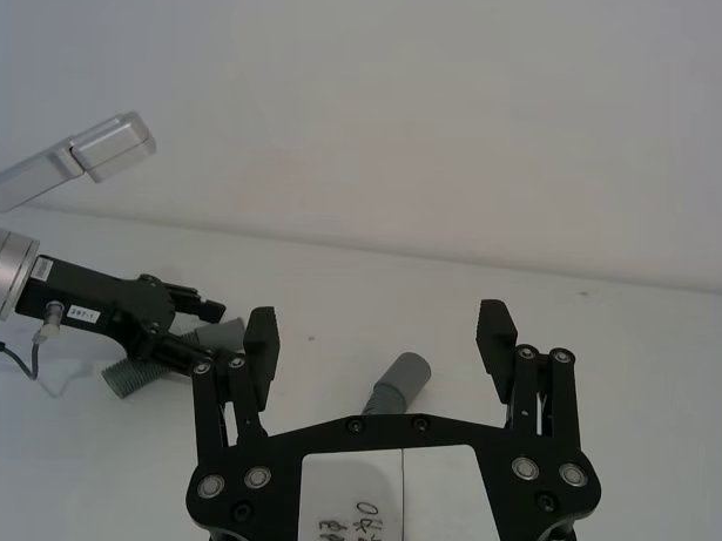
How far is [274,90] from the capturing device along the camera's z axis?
42.7cm

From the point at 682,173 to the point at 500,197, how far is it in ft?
0.503

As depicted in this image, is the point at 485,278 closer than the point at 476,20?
No

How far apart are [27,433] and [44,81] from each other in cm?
36.1

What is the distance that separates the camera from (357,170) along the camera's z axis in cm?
45.6

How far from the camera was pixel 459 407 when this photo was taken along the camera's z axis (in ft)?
1.086

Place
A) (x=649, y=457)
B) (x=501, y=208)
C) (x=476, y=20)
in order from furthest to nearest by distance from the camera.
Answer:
1. (x=501, y=208)
2. (x=476, y=20)
3. (x=649, y=457)

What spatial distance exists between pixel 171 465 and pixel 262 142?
30.4 centimetres

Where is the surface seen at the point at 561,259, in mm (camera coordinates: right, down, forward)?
(204, -11, 466)

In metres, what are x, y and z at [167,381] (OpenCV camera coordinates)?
(-0.144, 0.083, 0.341)

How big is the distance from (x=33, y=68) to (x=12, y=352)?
0.981 feet

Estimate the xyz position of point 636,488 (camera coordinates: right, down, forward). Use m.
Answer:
(0.171, 0.136, 0.284)

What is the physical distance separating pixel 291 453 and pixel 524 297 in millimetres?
371

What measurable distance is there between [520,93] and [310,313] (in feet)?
0.855

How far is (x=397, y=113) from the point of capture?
41.5cm

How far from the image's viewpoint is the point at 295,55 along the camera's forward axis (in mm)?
405

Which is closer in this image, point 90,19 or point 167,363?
point 167,363

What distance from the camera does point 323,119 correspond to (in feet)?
1.419

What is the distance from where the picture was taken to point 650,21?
342mm

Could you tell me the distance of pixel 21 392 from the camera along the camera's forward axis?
12.84 inches

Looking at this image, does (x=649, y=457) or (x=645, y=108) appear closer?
(x=649, y=457)

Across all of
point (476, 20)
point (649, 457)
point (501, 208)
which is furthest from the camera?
point (501, 208)

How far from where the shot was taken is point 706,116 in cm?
37.0
